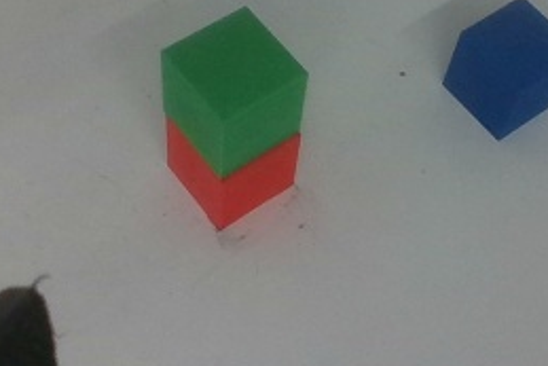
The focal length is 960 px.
How wide is the small matte green cube near (233, 75), for grasping purposes? Roughly is fine. Answer in a sentence.
Edge to edge, the small matte green cube near (233, 75) spans 7cm.
